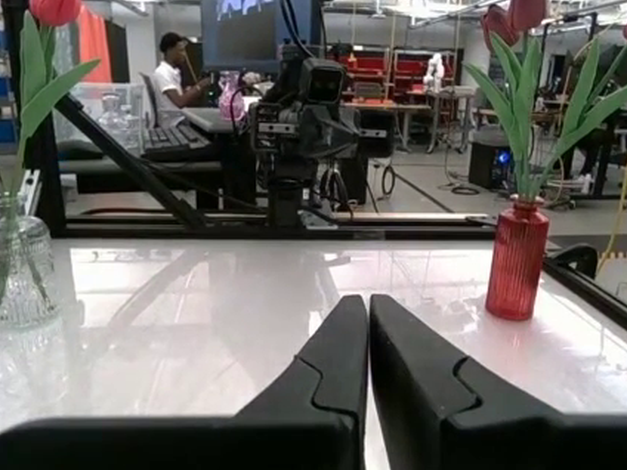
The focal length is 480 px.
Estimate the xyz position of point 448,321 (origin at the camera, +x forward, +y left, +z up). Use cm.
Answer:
(51.2, -14.5, -9.3)

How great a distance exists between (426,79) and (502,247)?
5.073 meters

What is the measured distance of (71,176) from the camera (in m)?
0.958

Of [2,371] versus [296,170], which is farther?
[296,170]

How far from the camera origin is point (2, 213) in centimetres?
47.0

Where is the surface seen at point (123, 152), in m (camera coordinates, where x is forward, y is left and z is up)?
(0.718, 0.284, 0.123)

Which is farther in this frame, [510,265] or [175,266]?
[175,266]

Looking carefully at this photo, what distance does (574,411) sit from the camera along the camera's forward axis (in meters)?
0.369

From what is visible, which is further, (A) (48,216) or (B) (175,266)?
(A) (48,216)

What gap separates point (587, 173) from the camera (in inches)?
207.48

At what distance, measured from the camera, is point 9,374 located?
393mm

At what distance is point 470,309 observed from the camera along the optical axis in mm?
542

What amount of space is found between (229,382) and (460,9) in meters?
5.340

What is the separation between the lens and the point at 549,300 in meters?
0.572

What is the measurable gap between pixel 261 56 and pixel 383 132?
689mm

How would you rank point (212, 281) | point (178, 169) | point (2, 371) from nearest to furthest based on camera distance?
point (2, 371) → point (212, 281) → point (178, 169)

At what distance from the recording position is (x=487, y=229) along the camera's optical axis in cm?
82.2

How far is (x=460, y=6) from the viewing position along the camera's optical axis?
493.3cm

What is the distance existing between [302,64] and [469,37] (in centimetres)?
524.1

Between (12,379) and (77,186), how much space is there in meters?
0.692

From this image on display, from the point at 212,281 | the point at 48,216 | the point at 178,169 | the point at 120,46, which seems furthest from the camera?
the point at 120,46

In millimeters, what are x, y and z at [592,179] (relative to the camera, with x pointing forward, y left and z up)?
(5252, -3093, 616)

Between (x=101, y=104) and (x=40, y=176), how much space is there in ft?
2.023
